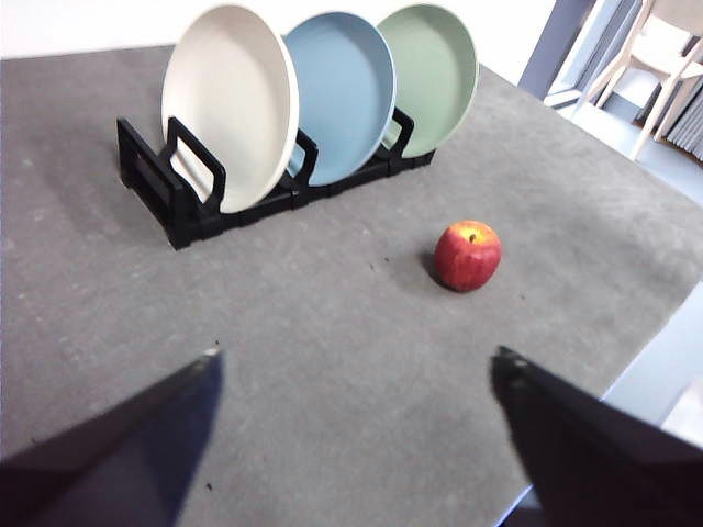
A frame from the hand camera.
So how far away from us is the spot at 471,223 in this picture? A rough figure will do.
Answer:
Somewhere near 0.55 metres.
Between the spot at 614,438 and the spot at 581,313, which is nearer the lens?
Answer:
The spot at 614,438 is closest.
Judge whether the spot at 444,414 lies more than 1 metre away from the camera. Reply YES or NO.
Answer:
NO.
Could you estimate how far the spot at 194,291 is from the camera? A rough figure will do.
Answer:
Around 0.47 metres.
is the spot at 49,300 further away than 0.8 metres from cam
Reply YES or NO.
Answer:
NO.
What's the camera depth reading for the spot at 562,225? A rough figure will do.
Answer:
About 0.71 metres from the camera.
